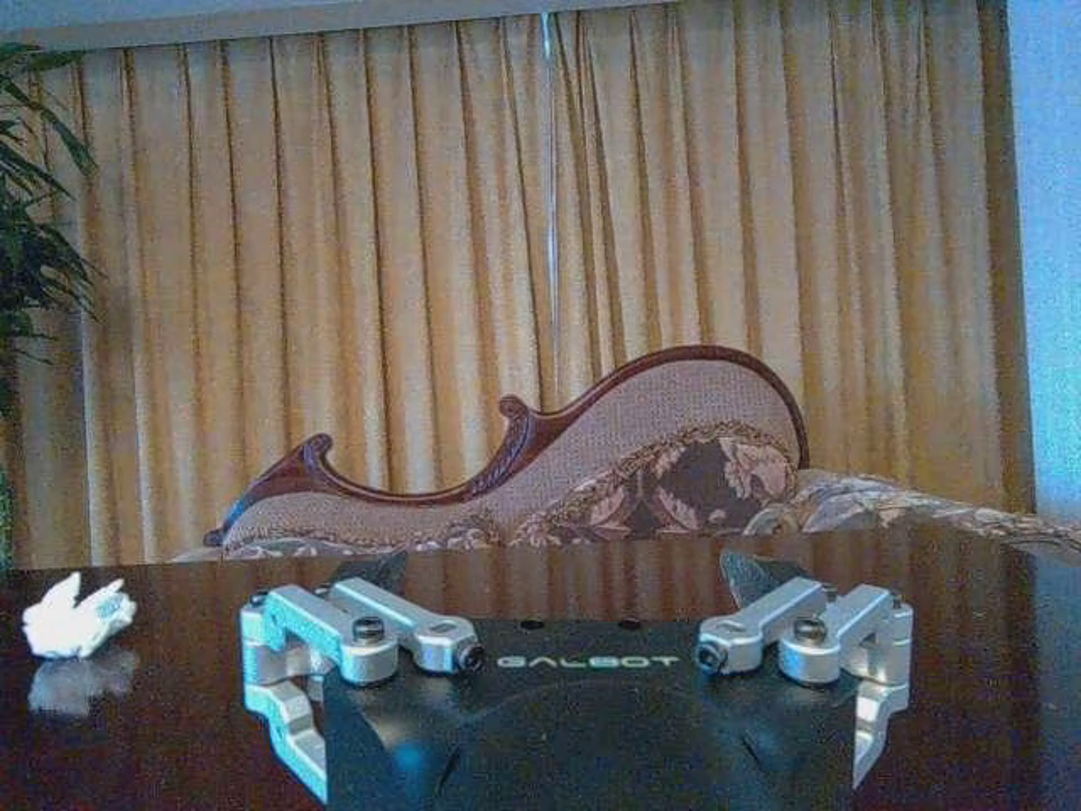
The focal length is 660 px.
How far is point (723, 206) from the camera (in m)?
2.373
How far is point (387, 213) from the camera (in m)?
2.381
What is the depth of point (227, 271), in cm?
240.7
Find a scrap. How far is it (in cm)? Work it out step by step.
Pixel: (76, 617)
Edges: (54, 587), (100, 645)
Size in pixels = sqrt((100 - 54)^2 + (645 - 587)^2) = 74 px
True size: about 5.1 cm
Depth = focal length * true size / size in pixels = 660 * 5.1 / 74 = 45.5 cm
